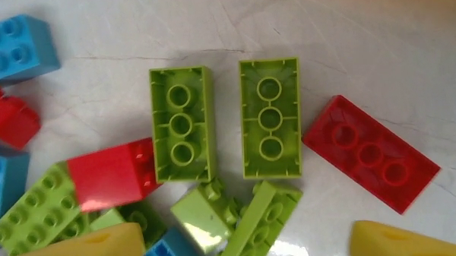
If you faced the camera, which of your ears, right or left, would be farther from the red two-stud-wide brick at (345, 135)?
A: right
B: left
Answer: A: right
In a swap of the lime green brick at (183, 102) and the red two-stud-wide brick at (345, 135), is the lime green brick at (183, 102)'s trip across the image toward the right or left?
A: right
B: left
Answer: A: right
